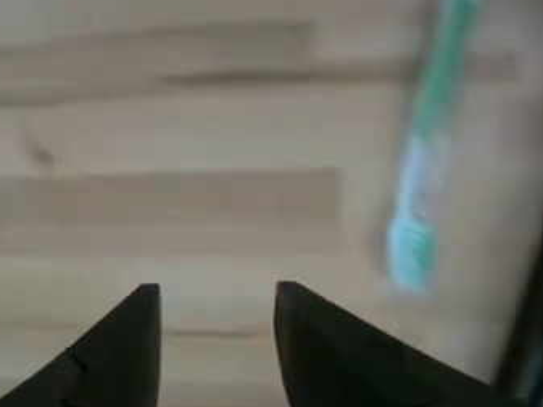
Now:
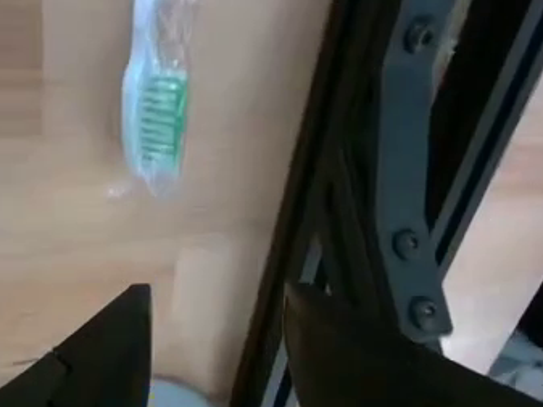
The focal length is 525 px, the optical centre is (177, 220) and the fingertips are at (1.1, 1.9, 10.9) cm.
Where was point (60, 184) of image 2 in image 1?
[344, 282]
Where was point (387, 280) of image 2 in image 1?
out of view
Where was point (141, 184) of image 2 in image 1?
[399, 288]
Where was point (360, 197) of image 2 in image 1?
out of view
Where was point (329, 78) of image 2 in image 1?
out of view
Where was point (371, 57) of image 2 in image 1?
out of view
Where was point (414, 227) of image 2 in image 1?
out of view
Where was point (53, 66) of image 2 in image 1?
[344, 221]
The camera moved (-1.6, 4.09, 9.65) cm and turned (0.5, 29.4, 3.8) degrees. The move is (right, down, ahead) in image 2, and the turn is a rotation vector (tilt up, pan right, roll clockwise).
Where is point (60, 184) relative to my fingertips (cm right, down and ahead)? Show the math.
In image 1: (344, 282)
Lens distortion: small
Corrected for the turn = (344, 282) rotated by (-0.5, -29.4, -3.8) degrees = (72, 283)
Shift in y = 283 - 184 = 99 px
Pixels from centre = 283 - 220 = 63 px
Depth = (focal length * move down - pixels from centre * move ahead) / shift = (525 * 4.09 - 63 * 9.65) / 99 = (2147.25 - 607.95) / 99 = 1539.3 / 99 = 15.5 cm
Right of the camera = (x - centre x) * depth / focal length = (60 - 177) * 15.5 / 525 = -3.5 cm
Down from the camera = (y - centre y) * depth / focal length = (184 - 220) * 15.5 / 525 = -1.1 cm
From the fingertips = (right, down, depth) - fingertips = (-3.5, -1.1, 15.5) - (1.1, 1.9, 10.9) = (-4.6, -3.0, 4.6) cm
Would the fingertips close on that exact spot? no
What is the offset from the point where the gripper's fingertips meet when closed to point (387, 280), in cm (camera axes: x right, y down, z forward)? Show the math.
In image 1: out of view, so can't triangulate
Estimated depth ≈ 14.5 cm
Right of the camera = (x - centre x) * depth / focal length = (387 - 177) * 14.5 / 525 = 5.8 cm
Down from the camera = (y - centre y) * depth / focal length = (280 - 220) * 14.5 / 525 = 1.7 cm
From the fingertips = (right, down, depth) - fingertips = (5.8, 1.7, 14.5) - (1.1, 1.9, 10.9) = (4.7, -0.2, 3.6) cm
Would the fingertips close on that exact spot? no
